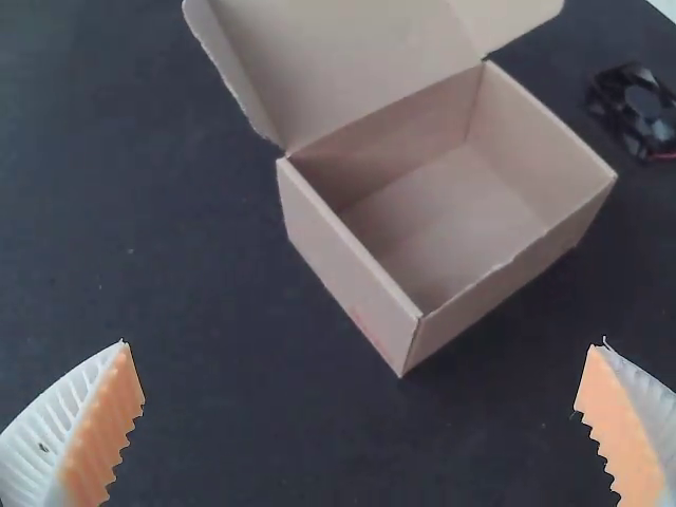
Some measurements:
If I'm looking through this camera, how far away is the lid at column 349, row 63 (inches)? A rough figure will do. 13
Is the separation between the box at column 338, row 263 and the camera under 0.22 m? No.
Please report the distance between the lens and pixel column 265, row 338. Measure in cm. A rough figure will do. 37
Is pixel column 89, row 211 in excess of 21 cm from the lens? Yes.
